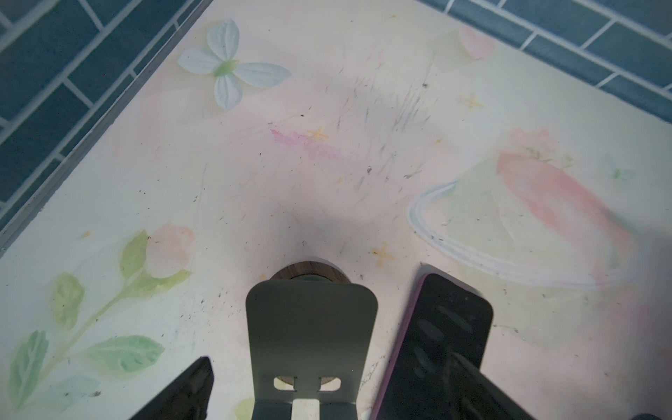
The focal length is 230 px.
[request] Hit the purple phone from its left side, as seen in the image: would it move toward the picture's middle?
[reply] No.
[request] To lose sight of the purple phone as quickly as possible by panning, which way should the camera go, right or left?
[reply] Left.
